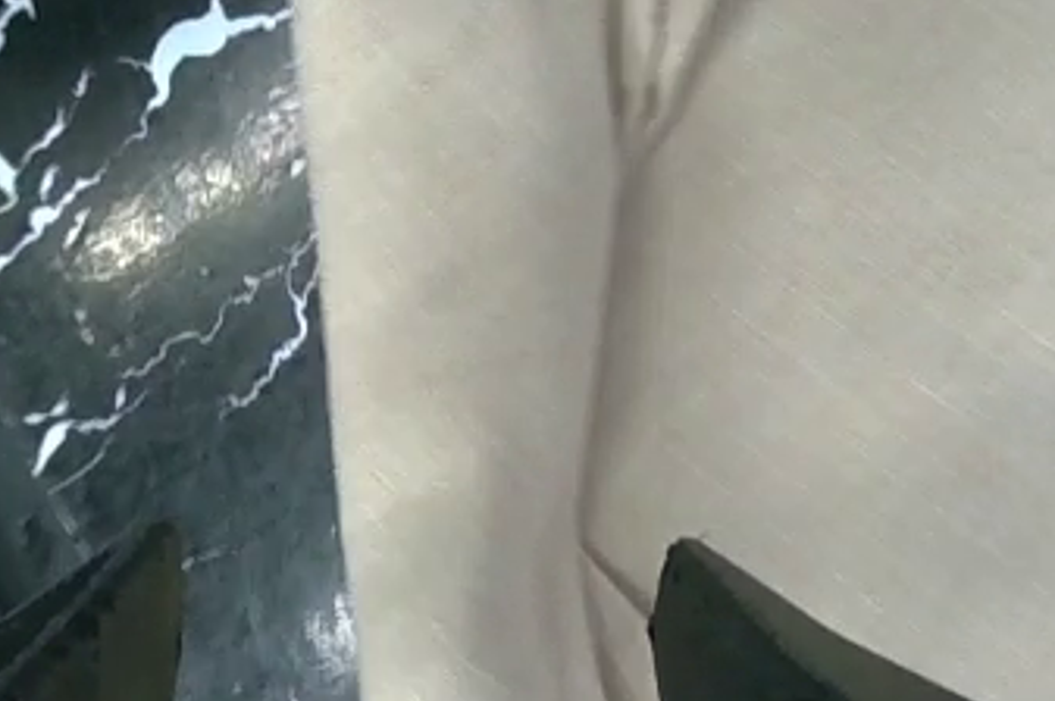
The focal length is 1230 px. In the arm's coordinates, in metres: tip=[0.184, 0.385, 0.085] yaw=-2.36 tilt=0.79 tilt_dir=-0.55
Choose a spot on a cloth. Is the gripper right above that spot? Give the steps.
Cloth: at (878, 198)
Spot straight below the gripper: (484, 495)
Offset right in the picture ≈ 0.061 m
Offset up in the picture ≈ 0.048 m
Picture right, in the arm's axes = (cos(yaw), sin(yaw)) = (cos(-2.36), sin(-2.36)) = (-0.710, -0.704)
Picture up, in the arm's axes = (-sin(yaw), cos(yaw)) = (0.704, -0.710)
Move = offset right · picture right + offset up · picture up = 0.061 · (-0.710, -0.704) + 0.048 · (0.704, -0.710) = (-0.010, -0.077) m
Target = tip + move = (0.184, 0.385) + (-0.010, -0.077) = (0.174, 0.308) m
Length of the move = √((-0.010)² + (-0.077)²) = 0.078 m
Lined up (within 0.02 m)? 0.078 ≥ 0.02, so no
